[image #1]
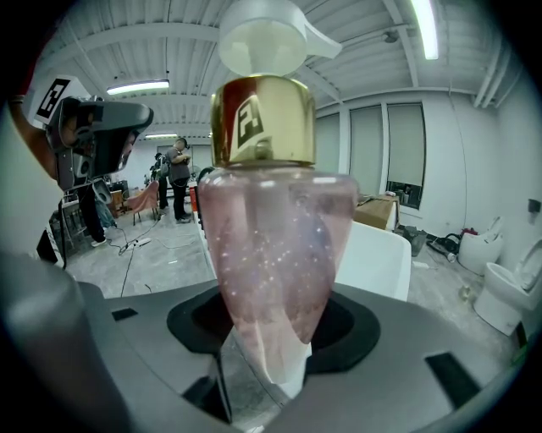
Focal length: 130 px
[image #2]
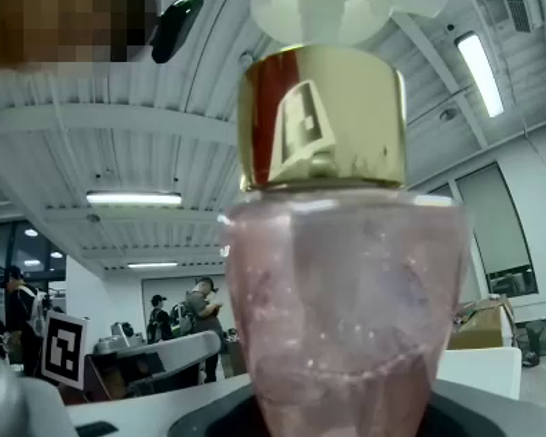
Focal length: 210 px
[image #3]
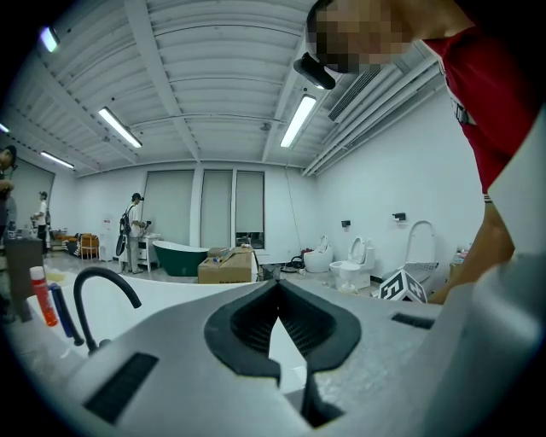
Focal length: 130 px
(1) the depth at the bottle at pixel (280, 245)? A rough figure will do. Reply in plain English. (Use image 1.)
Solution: Estimated at 66 mm.
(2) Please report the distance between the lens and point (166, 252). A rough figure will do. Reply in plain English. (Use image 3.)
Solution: It's roughly 2102 mm from the lens.
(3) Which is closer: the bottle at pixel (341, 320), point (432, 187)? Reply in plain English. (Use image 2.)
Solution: The bottle at pixel (341, 320), I think.
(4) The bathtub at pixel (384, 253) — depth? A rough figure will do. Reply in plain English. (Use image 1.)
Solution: Its depth is about 475 mm.
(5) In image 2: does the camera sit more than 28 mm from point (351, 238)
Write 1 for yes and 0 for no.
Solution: 1
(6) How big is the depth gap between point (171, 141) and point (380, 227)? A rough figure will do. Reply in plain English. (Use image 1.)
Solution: 3432 mm, approximately.
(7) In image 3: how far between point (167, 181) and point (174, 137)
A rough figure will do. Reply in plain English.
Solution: Roughly 1422 mm in a straight line.
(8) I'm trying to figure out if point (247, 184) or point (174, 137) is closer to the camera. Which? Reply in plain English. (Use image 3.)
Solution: That's point (174, 137).
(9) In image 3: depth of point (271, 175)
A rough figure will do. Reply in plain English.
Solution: It's about 3653 mm away.
